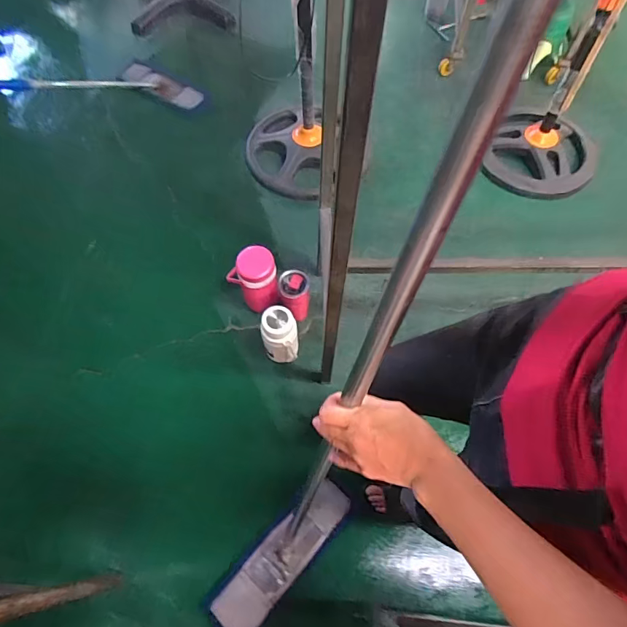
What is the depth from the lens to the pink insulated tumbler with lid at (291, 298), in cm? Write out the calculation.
Opposite edges: (295, 269), (297, 321)
Actual size parallel to the image plane ≈ 15.8 cm
Size in the image = sqrt((297 - 295)^2 + (321 - 269)^2) = 52 px
Focal length ≈ 430 px
Depth = focal length * actual size / size in the image = 430 * 15.8 / 52 = 130.7 cm
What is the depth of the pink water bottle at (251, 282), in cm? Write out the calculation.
Opposite edges: (255, 244), (255, 312)
Actual size parallel to the image plane ≈ 20.5 cm
Size in the image = 312 - 244 = 68 px
Depth = focal length * actual size / size in the image = 430 * 20.5 / 68 = 129.6 cm
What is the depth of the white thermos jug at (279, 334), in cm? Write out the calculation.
Opposite edges: (277, 305), (280, 363)
Actual size parallel to the image plane ≈ 16.7 cm
Size in the image = sqrt((280 - 277)^2 + (363 - 305)^2) = 58 px
Depth = focal length * actual size / size in the image = 430 * 16.7 / 58 = 123.8 cm
